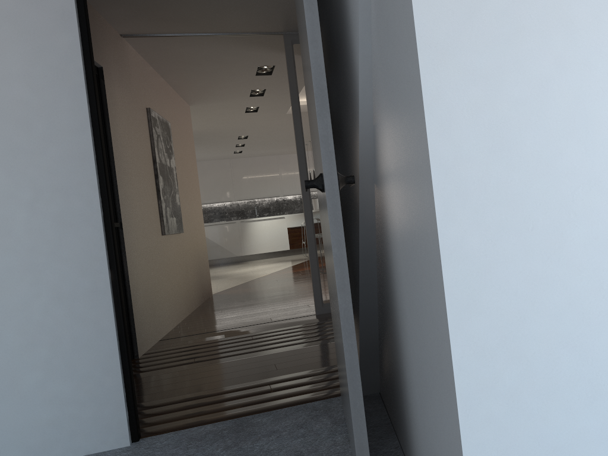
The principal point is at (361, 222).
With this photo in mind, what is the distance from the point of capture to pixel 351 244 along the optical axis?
2127 millimetres

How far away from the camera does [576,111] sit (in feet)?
3.27

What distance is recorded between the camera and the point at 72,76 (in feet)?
7.02

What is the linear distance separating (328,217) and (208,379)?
188 centimetres

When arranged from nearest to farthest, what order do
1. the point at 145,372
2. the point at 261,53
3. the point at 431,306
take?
1. the point at 431,306
2. the point at 145,372
3. the point at 261,53

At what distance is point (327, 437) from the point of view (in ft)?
6.69

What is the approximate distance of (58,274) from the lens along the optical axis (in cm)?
212

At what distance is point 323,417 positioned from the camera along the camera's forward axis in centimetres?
225

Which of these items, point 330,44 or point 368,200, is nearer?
point 368,200

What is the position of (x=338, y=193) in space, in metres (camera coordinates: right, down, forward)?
(-0.07, -0.09, 1.54)

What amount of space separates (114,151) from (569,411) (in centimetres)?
362

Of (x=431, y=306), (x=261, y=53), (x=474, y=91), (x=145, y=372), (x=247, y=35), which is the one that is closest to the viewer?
(x=474, y=91)

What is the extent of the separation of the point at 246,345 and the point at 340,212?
2.54 meters

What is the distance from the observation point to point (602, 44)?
3.28ft

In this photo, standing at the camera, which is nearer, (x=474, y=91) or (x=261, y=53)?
(x=474, y=91)

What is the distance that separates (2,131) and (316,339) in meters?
2.31

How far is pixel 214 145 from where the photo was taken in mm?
10297

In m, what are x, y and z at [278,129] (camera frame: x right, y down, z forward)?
(-1.48, -1.67, 9.39)

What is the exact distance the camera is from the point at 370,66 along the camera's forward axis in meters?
1.53

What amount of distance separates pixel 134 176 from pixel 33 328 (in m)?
2.26

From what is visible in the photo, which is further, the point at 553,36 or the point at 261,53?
the point at 261,53

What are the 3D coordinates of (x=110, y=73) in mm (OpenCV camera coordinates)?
(-1851, -1097, 3849)

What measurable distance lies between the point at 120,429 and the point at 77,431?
163 millimetres
